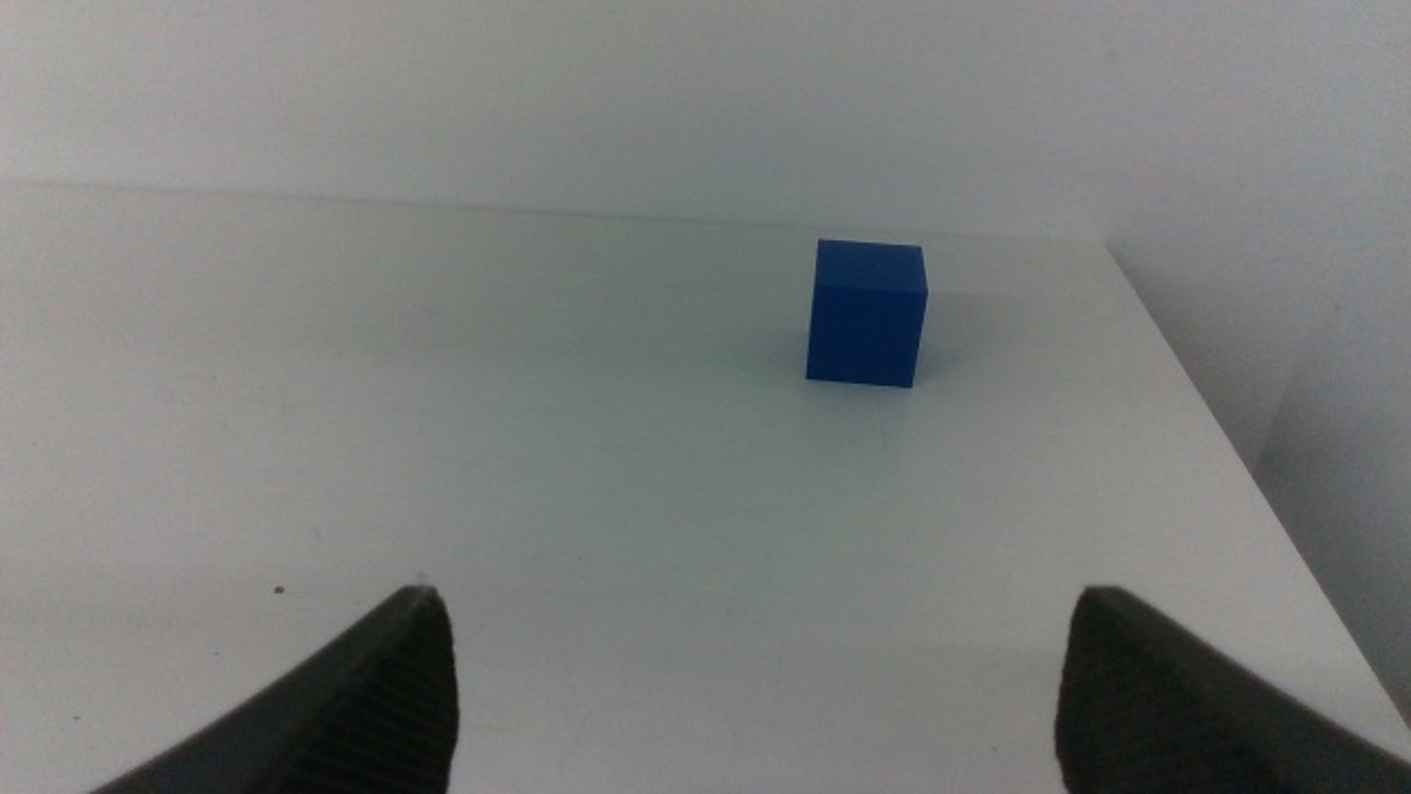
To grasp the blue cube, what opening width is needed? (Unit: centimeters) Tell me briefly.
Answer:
Maybe 4.9 centimeters.
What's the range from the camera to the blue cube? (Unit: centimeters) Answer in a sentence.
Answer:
It's roughly 44.8 centimeters from the lens.
